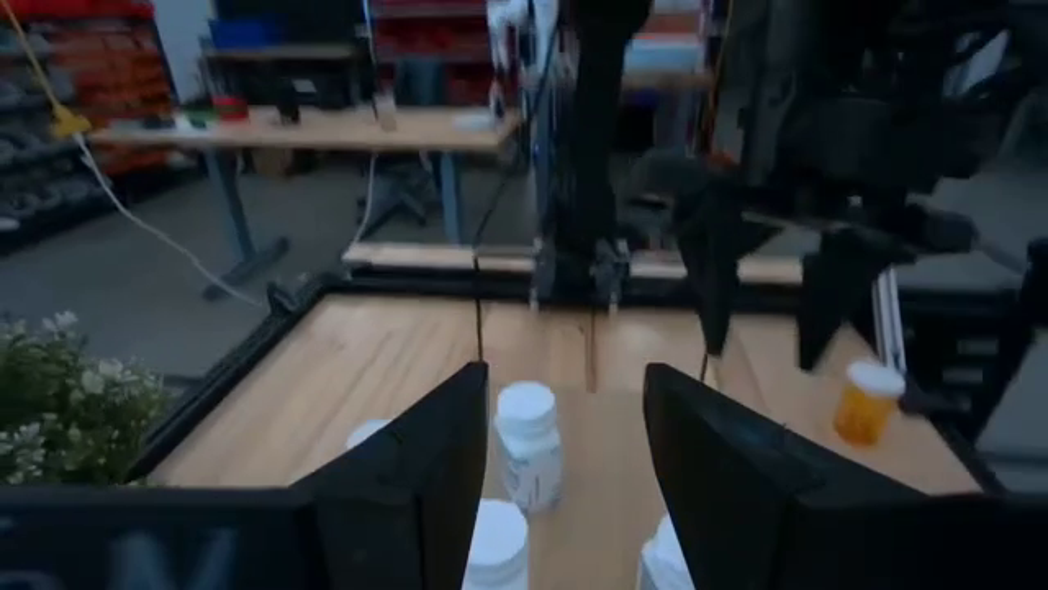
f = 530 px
Estimate the width of the whitish medicine bottle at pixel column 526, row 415: is it below 0.018 m? Write 1 for yes and 0 for no.
Answer:
0
The whitish medicine bottle doesn't move. Which way, right or left, does the white cap at pixel column 875, row 377 need to travel in the image to reach it?
Answer:
left
